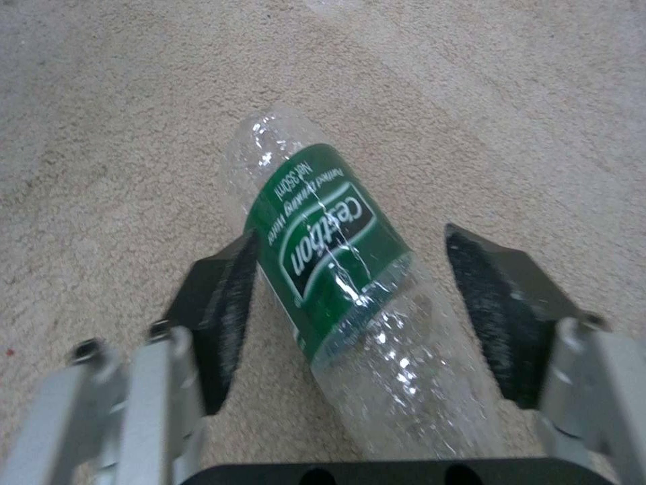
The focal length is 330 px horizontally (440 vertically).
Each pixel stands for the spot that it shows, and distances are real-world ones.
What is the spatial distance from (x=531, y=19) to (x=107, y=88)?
36.0 centimetres

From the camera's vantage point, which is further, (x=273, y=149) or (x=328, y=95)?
(x=328, y=95)

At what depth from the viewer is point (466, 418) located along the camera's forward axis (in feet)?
0.40

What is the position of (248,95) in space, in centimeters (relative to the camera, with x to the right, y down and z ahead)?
(-5.7, -8.2, 24.3)

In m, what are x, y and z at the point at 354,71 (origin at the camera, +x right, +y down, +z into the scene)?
(0.023, -0.103, 0.260)

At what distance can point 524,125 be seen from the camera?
9.64 inches

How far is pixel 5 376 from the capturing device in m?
0.15

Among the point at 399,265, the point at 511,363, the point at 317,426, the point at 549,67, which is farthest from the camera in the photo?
the point at 549,67

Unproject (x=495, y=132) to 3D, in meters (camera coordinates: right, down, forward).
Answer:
(0.126, -0.061, 0.241)

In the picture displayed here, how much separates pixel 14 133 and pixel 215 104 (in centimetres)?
13.1

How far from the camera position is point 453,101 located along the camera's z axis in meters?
0.25

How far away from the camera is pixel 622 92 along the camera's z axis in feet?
0.87

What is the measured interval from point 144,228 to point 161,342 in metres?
0.14

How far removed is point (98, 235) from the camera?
0.19m

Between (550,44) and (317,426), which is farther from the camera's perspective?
(550,44)

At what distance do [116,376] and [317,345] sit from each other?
68mm

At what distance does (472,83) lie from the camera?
0.857 ft

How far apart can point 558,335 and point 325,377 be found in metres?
0.08

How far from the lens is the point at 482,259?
100 mm

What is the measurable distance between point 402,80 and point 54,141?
0.818 feet

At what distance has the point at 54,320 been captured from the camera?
165mm

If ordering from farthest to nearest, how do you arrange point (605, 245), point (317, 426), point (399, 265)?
1. point (605, 245)
2. point (317, 426)
3. point (399, 265)

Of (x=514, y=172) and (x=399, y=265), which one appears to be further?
(x=514, y=172)
